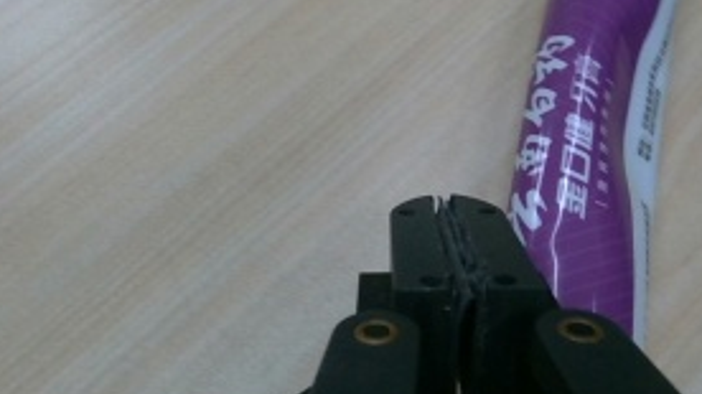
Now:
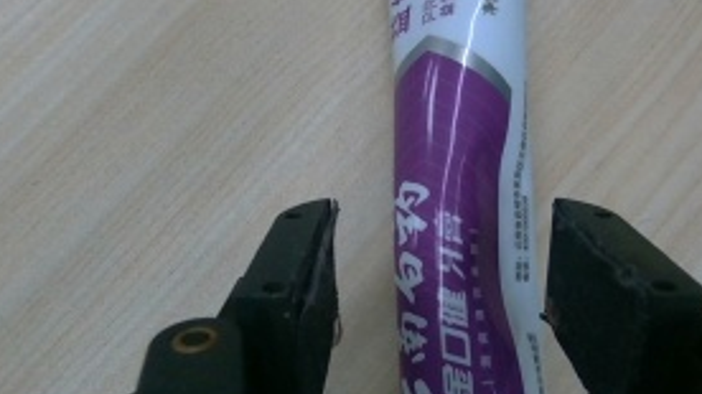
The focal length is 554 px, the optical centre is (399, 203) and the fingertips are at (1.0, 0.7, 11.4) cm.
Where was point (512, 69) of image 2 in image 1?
out of view
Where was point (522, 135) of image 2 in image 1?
[666, 36]
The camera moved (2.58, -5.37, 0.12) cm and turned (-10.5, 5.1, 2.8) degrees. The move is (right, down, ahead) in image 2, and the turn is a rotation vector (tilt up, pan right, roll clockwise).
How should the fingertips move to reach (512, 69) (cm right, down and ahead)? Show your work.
Match in image 1: out of view, so can't triangulate
Depth by eye ≈ 13.1 cm
Right of the camera = (x - centre x) * depth / focal length = (512 - 399) * 13.1 / 554 = 2.7 cm
Down from the camera = (y - centre y) * depth / focal length = (69 - 203) * 13.1 / 554 = -3.2 cm
From the fingertips = (right, down, depth) - fingertips = (2.7, -3.2, 13.1) - (1.0, 0.7, 11.4) = (1.7, -3.9, 1.7) cm
Between the fingers? no
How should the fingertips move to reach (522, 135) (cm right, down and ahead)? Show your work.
Match in image 1: (666, 36)
Lens distortion: small
Corrected for the turn = (666, 36) rotated by (10.5, -5.1, -2.8) degrees = (614, -86)
Parallax in y = -86 - 135 = -221 px
Pixels from centre = -86 - 203 = -289 px
Depth = (focal length * move down - pixels from centre * move ahead) / parallax = (554 * (-5.37) - (-289) * 0.12) / (-221) = (-2974.98 - (-34.68)) / (-221) = -2940.3 / (-221) = 13.3 cm
Right of the camera = (x - centre x) * depth / focal length = (522 - 399) * 13.3 / 554 = 3.0 cm
Down from the camera = (y - centre y) * depth / focal length = (135 - 203) * 13.3 / 554 = -1.6 cm
From the fingertips = (right, down, depth) - fingertips = (3.0, -1.6, 13.3) - (1.0, 0.7, 11.4) = (2.0, -2.3, 1.9) cm
Between the fingers? no
